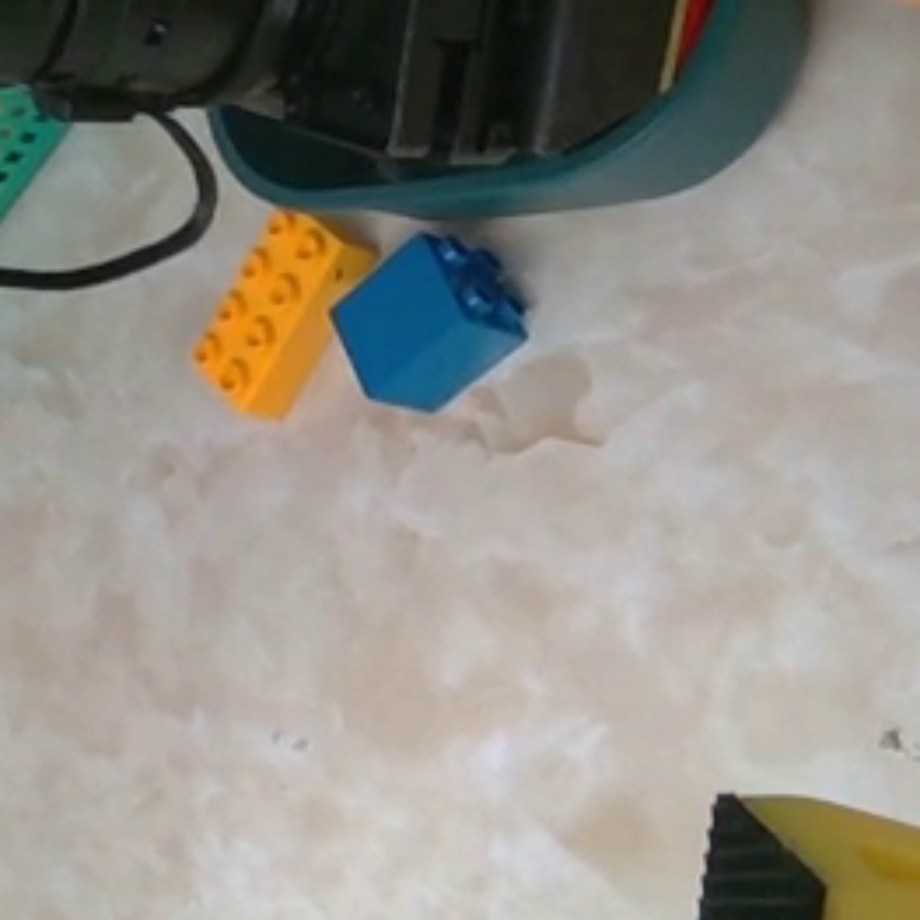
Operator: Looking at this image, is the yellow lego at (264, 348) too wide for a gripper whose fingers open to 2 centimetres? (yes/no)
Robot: yes
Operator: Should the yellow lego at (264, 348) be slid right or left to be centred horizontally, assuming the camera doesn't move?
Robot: right
